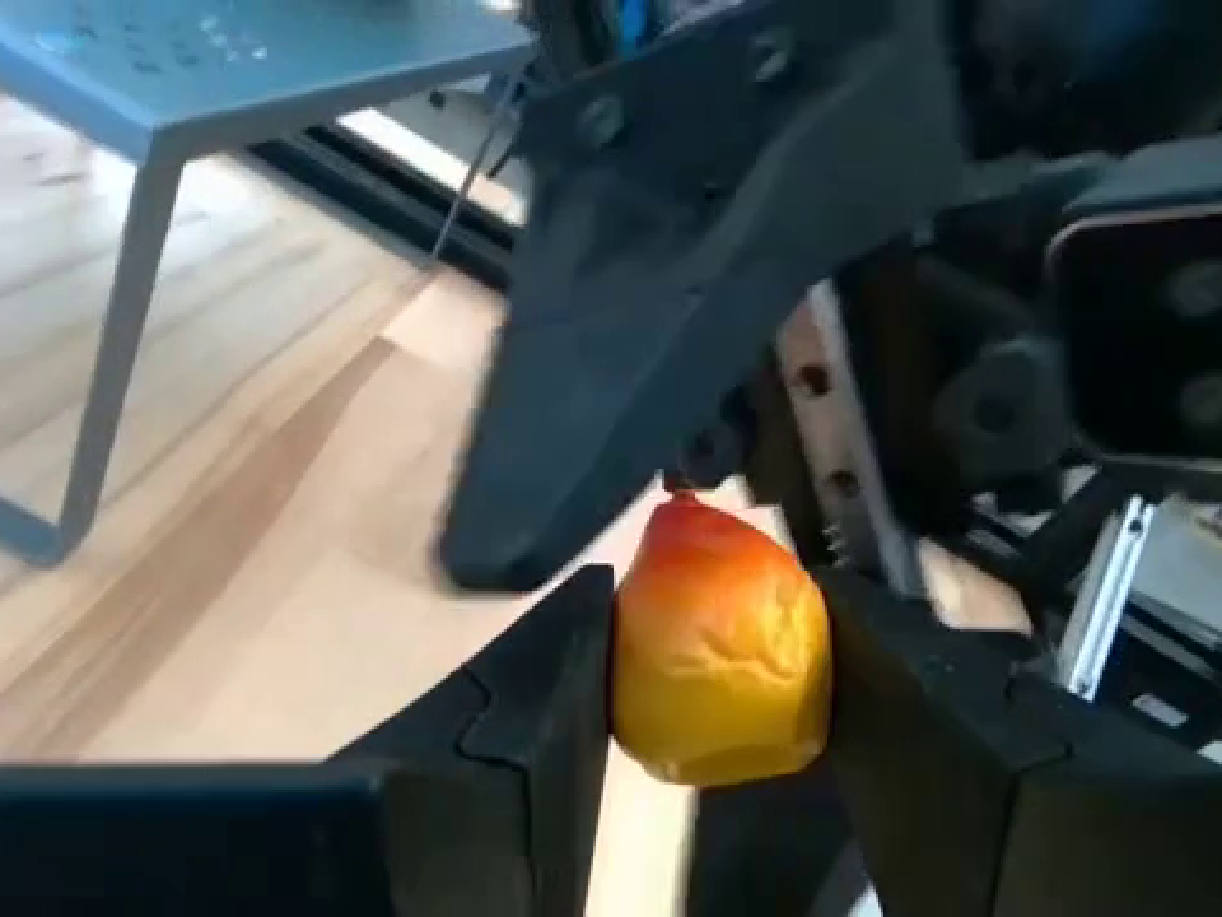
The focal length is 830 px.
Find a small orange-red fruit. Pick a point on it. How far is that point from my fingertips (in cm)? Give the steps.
Where the fingertips would meet: pixel (717, 610), depth ≈ 11.0 cm
Small orange-red fruit: pixel (716, 638), depth ≈ 9.0 cm
Ahead = object depth - fingertip depth = 9.0 - 11.0 = -2.0 cm
Right of the fingertips ≈ -0.2 cm
Down from the fingertips ≈ 0.0 cm
Total distance = √(ahead² + right² + down²) = √((-2.0)² + (-0.2)² + 0.0²) = 2.0 cm
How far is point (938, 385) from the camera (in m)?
0.134
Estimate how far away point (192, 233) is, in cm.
42.4
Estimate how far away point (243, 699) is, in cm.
25.6
